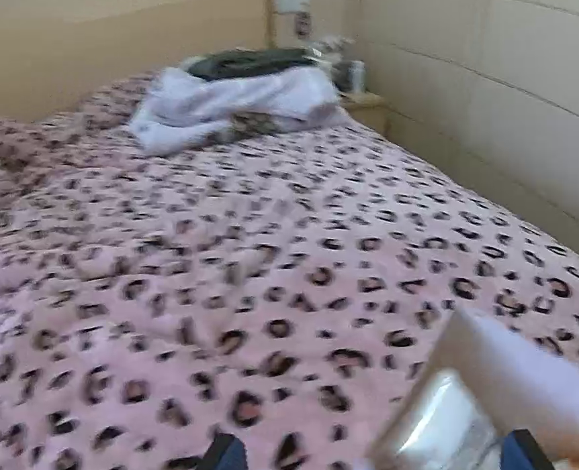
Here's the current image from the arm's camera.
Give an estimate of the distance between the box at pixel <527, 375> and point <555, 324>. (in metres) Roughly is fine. About 0.28 m.
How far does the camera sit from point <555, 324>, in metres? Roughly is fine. About 0.41 m.
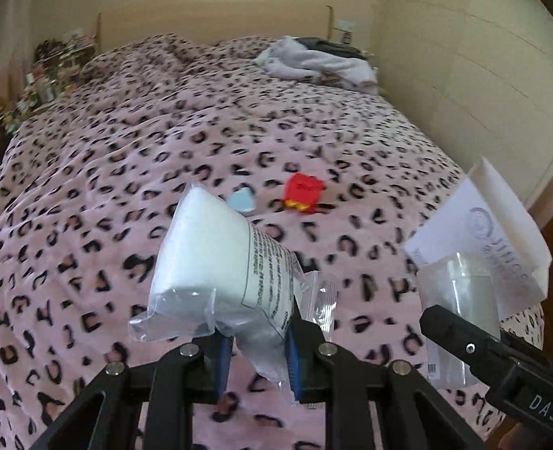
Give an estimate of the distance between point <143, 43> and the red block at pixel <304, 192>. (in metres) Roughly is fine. About 1.25 m.
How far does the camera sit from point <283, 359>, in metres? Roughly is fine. About 0.10 m.
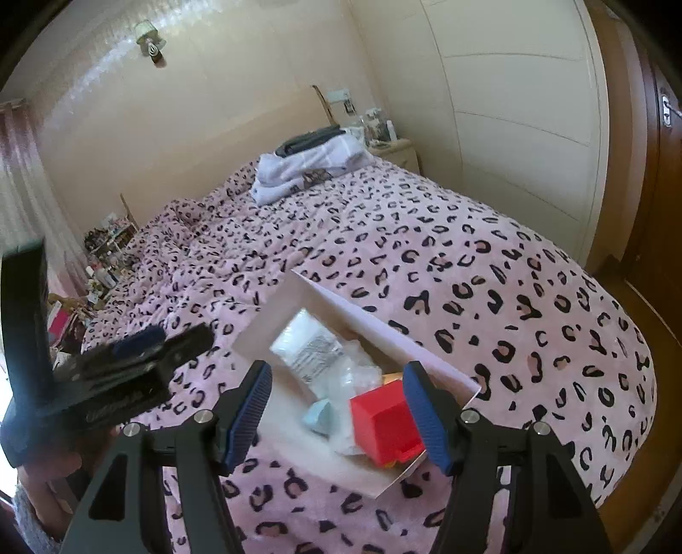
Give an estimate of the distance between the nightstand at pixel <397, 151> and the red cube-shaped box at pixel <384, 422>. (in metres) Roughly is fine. About 1.72 m.
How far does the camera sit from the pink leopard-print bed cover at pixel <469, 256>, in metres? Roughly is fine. About 0.43 m.
